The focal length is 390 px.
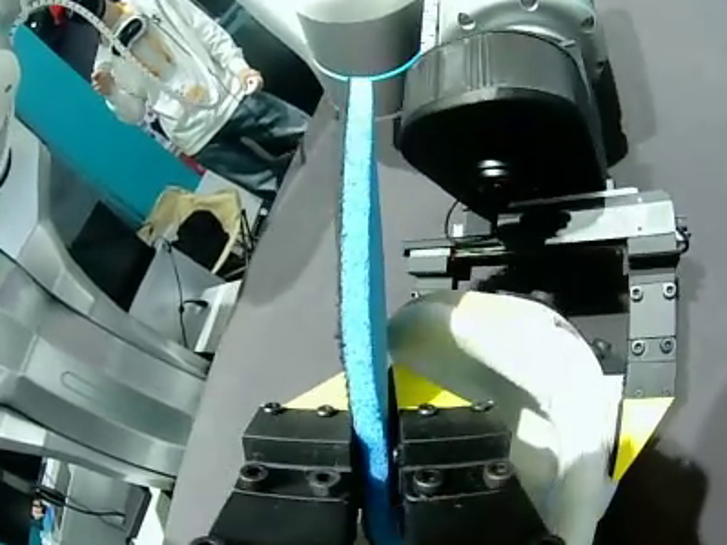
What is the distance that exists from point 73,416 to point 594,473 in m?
0.724

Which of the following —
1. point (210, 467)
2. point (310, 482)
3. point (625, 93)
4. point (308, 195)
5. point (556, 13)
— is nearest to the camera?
point (310, 482)

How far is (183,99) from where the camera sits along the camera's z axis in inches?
44.56

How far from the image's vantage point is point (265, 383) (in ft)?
1.097

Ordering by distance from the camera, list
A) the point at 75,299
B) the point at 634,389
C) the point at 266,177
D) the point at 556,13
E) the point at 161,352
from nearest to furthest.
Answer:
the point at 634,389
the point at 556,13
the point at 75,299
the point at 161,352
the point at 266,177

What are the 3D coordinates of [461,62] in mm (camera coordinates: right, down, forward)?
(29, -61, 99)

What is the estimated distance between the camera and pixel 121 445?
56.3 centimetres

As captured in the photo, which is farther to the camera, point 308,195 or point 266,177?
point 266,177

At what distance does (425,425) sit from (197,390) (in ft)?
2.481

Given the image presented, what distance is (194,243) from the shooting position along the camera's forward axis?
197.2cm

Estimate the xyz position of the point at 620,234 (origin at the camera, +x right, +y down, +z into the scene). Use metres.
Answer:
(0.094, -0.012, 0.119)

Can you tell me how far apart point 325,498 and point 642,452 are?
14.9 cm

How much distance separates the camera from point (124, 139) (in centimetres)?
200.2

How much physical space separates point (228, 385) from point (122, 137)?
2.328 metres

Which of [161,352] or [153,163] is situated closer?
[161,352]

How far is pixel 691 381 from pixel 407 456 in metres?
0.148

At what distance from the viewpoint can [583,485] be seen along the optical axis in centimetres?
9.5

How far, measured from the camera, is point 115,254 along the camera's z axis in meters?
0.922

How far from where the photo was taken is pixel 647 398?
0.347 ft

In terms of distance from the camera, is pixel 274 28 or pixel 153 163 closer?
pixel 274 28

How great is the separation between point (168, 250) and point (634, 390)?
3.927 feet

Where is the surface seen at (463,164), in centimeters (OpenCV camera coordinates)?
(3.4, -3.6, 12.5)

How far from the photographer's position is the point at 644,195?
114 mm
